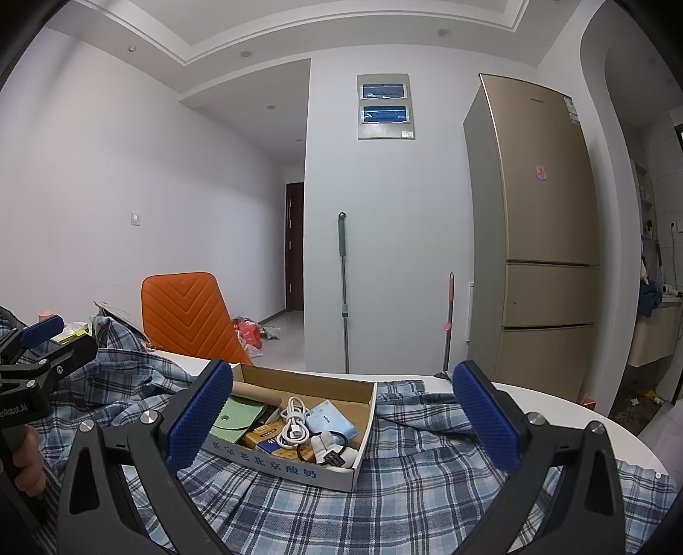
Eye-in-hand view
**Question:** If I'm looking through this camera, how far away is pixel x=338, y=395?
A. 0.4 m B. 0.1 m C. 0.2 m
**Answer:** A

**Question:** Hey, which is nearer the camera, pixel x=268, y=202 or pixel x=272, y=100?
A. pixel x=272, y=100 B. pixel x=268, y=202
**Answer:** A

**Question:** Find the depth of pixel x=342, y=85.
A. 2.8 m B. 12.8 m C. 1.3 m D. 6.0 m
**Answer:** C

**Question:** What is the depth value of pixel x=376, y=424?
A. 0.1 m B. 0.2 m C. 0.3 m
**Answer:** C

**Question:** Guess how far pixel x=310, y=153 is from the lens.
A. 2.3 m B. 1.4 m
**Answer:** B

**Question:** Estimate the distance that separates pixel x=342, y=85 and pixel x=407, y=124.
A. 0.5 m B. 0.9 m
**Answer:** A

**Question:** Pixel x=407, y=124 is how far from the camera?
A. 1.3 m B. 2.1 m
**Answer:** A

